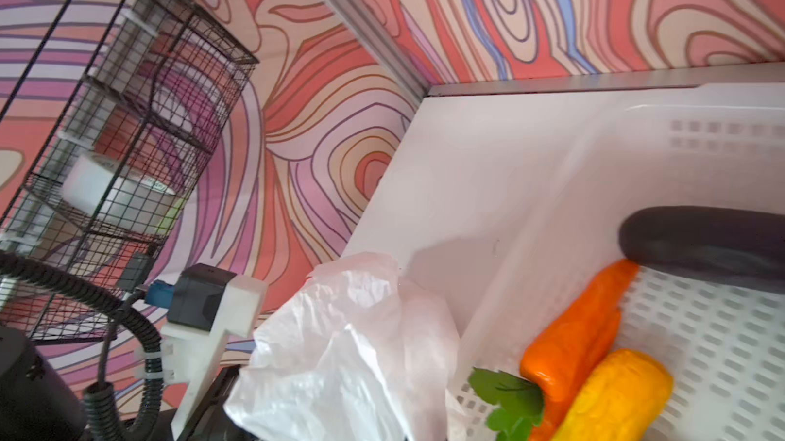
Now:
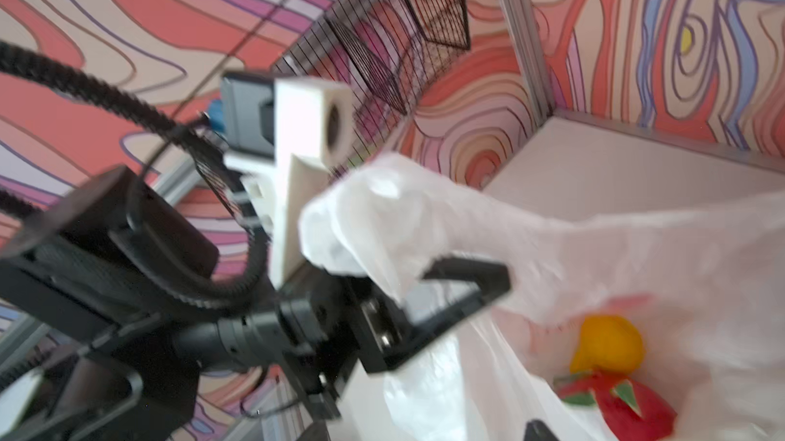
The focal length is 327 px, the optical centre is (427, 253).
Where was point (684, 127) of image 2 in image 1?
[537, 69]
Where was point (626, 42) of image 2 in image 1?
out of view
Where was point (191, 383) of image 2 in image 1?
moved
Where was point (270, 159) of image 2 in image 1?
moved
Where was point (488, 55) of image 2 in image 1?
[331, 55]
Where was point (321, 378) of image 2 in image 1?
moved
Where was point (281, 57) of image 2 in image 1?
[53, 135]
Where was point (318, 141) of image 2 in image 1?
moved
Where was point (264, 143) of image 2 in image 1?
moved
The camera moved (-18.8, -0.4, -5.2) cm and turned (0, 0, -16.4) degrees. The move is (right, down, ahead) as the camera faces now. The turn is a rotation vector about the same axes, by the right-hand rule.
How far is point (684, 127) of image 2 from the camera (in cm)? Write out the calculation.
Match in image 1: (537, 69)
Lens distortion: small, but non-square pixels can throw off triangulation
Depth ≈ 52.1 cm
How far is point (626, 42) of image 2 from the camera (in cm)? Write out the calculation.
Match in image 1: out of view, so can't triangulate
Depth ≈ 50.3 cm
